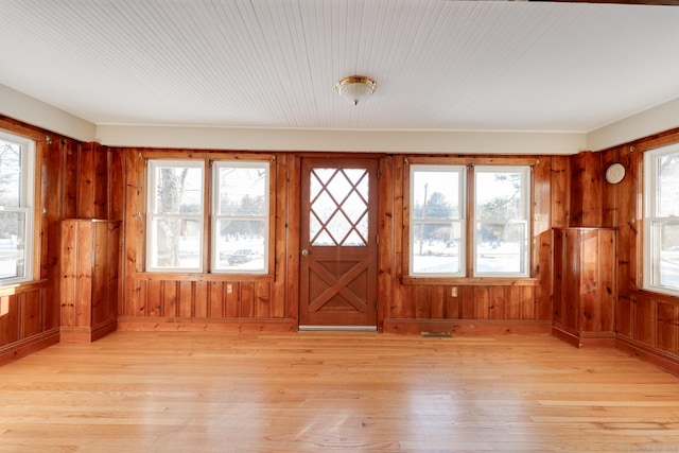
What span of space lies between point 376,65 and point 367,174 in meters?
1.88

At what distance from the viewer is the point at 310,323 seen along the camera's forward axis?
420cm

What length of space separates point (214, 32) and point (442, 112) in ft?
7.62

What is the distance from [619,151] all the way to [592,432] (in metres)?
3.07

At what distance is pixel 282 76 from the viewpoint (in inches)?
104

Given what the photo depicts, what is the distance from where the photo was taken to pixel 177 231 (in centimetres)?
421

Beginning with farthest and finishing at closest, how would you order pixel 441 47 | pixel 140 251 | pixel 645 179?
pixel 140 251
pixel 645 179
pixel 441 47

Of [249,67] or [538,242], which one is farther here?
[538,242]

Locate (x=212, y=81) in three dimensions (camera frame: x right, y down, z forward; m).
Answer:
(-1.06, -1.22, 2.75)

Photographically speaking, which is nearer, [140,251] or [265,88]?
[265,88]

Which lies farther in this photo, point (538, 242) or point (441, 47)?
point (538, 242)

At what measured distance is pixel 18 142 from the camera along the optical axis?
10.6 feet

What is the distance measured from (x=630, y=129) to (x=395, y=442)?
3.81 metres

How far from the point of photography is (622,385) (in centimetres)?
278

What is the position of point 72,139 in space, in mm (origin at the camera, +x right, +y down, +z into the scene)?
(-3067, -1000, 3777)

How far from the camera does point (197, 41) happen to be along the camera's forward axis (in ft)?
7.12

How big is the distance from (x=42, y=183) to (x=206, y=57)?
2494 millimetres

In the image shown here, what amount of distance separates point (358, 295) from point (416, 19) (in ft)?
10.3

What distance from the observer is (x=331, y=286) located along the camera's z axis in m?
4.21

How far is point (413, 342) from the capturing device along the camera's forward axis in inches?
150

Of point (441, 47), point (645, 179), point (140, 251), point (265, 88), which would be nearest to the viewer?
point (441, 47)

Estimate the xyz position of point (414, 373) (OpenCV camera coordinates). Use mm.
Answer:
(674, 1329, 2961)

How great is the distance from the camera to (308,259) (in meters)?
4.21
